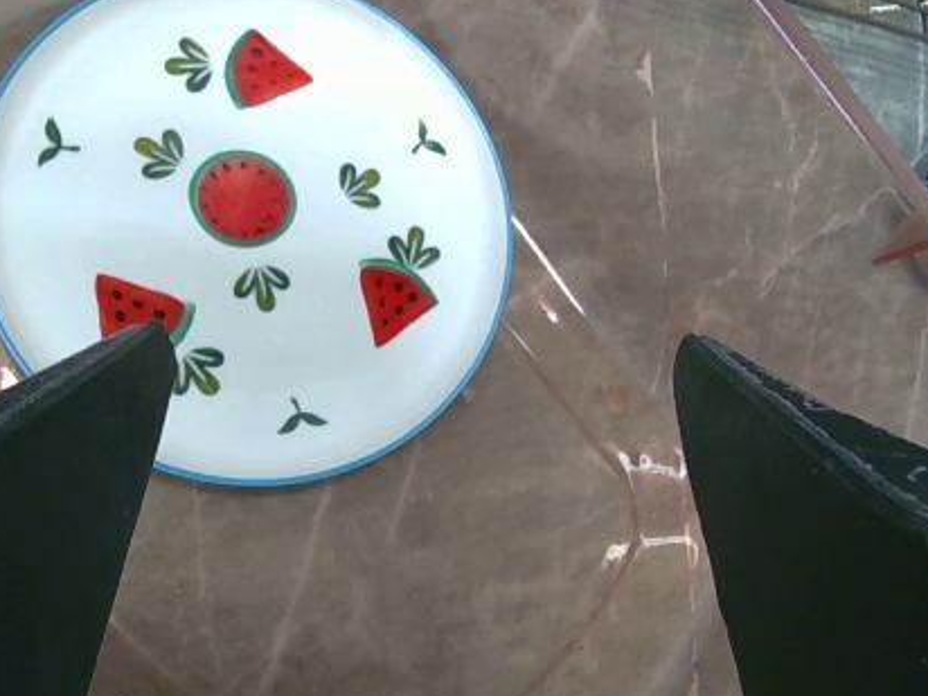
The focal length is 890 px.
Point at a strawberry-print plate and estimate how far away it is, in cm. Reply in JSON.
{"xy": [224, 156], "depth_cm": 34.8}
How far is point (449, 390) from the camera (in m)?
0.355
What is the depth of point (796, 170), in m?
0.486
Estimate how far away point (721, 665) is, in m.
0.388
